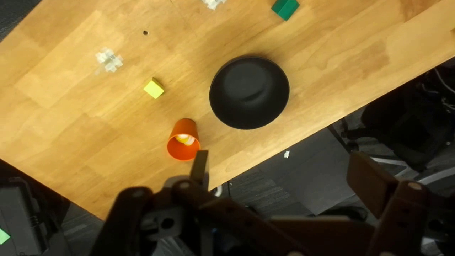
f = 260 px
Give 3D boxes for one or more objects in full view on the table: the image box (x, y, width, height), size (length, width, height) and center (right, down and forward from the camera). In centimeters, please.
- black bowl: [209, 56, 81, 73], [16.9, 14.9, 5.3], [4.7, -8.0, 58.7] cm

